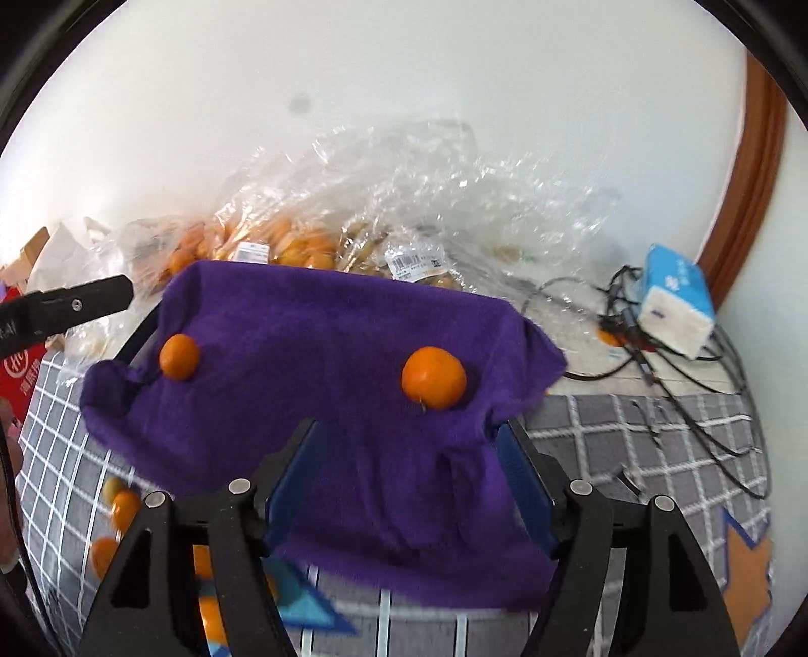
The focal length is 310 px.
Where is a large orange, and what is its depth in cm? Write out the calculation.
Pixel: (433, 377)
Edges: (405, 364), (464, 391)
Size in pixels = sqrt((464 - 405)^2 + (391 - 364)^2) = 65 px
Real size ≈ 4.0 cm
Distance from the camera = focal length * real size / size in pixels = 310 * 4.0 / 65 = 19.1 cm
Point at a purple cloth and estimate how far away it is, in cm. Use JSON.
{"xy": [410, 509], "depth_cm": 16.1}
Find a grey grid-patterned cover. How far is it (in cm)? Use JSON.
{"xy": [596, 434], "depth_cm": 19.0}
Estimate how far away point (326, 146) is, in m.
0.281
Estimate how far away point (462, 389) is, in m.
0.191
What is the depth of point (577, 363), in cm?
23.9
